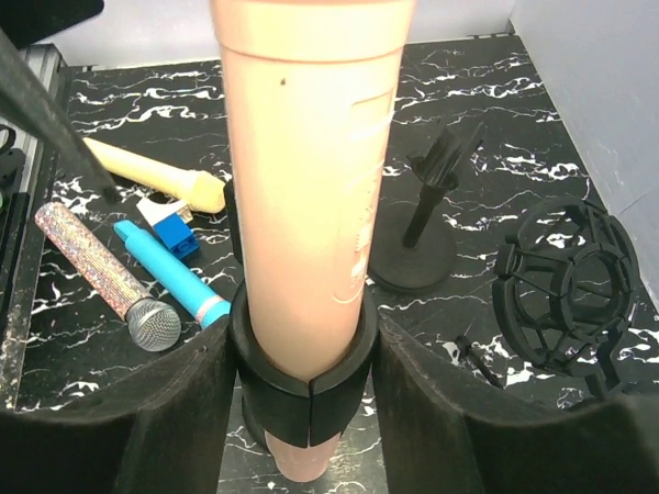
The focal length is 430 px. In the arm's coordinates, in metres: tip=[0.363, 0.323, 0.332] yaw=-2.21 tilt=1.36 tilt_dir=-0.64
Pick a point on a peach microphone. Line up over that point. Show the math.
Peach microphone: at (311, 68)
Where the gripper would land: (303, 325)
Gap right in the image ~ 0.001 m
Gap up in the image ~ 0.006 m
Image right, in the arm's axes = (cos(yaw), sin(yaw)) = (cos(-2.21), sin(-2.21)) = (-0.597, -0.803)
Image up, in the arm's axes = (-sin(yaw), cos(yaw)) = (0.803, -0.597)
Move = gap right * image right + gap up * image up = 0.001 * (-0.597, -0.803) + 0.006 * (0.803, -0.597) = (0.004, -0.004) m
Goal = tip + move = (0.363, 0.323) + (0.004, -0.004) = (0.367, 0.319) m
Length of the move = sqrt(0.004**2 + (-0.004)**2) = 0.006 m
Lined up already (within 0.02 m)? 0.006 < 0.02, so yes
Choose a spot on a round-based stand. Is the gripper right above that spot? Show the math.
Round-based stand: at (415, 269)
Where the gripper would land: (303, 325)
Gap right in the image ~ 0.126 m
Gap up in the image ~ 0.178 m
Image right, in the arm's axes = (cos(yaw), sin(yaw)) = (cos(-2.21), sin(-2.21)) = (-0.597, -0.803)
Image up, in the arm's axes = (-sin(yaw), cos(yaw)) = (0.803, -0.597)
Move = gap right * image right + gap up * image up = 0.126 * (-0.597, -0.803) + 0.178 * (0.803, -0.597) = (0.068, -0.207) m
Goal = tip + move = (0.363, 0.323) + (0.068, -0.207) = (0.431, 0.116) m
Length of the move = sqrt(0.068**2 + (-0.207)**2) = 0.218 m
Lined up (within 0.02 m)? 0.218 >= 0.02, so no
